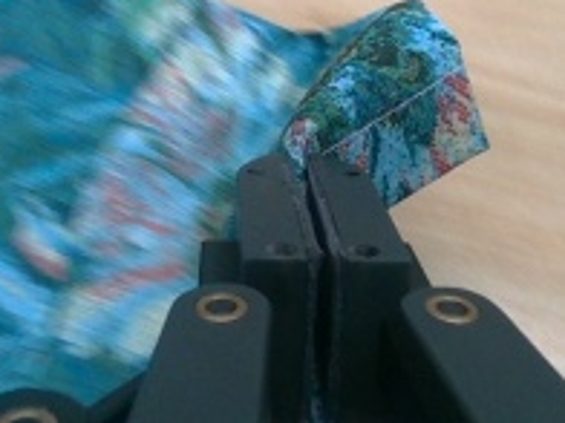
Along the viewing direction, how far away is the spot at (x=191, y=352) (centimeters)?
Roughly 6.5 centimetres.
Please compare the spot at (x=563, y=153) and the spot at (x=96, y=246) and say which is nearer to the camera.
The spot at (x=96, y=246).
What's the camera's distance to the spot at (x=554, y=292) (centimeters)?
Roughly 15.7 centimetres.
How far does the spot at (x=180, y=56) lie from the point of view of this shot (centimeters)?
Roughly 16.7 centimetres.
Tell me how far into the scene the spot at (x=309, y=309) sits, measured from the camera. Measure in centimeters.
Roughly 8.4 centimetres.
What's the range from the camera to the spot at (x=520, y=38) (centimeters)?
Roughly 19.9 centimetres.
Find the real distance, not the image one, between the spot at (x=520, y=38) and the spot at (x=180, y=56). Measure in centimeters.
Roughly 10.8 centimetres.
